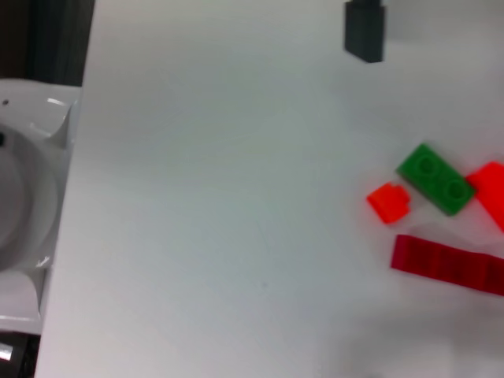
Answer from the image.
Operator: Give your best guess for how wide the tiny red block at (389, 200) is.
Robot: 1.6 centimetres
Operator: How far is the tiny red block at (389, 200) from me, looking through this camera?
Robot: It's 20.7 centimetres away.
